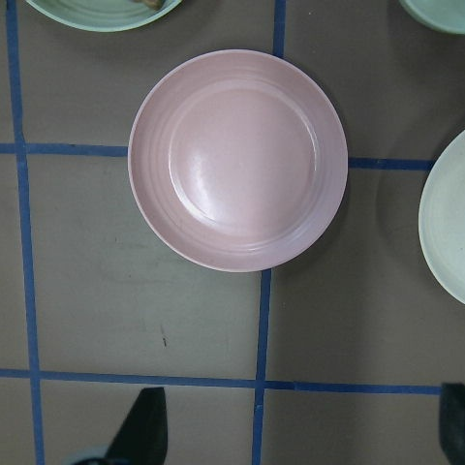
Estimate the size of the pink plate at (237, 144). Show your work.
Real span ≈ 20.4 cm
Edges: (238, 50), (238, 270)
Span in pixels = 270 − 50 = 220 px
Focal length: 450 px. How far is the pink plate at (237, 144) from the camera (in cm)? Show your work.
Depth = focal length × real span ÷ span in pixels = 450 × 20.4 ÷ 220 = 41.7 cm
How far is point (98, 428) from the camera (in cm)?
49.8
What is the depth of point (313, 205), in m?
0.44
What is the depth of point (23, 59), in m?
0.41
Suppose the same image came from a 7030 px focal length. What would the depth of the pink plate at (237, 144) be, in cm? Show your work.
Depth = focal length × real span ÷ span in pixels = 7030 × 20.4 ÷ 220 = 651.9 cm
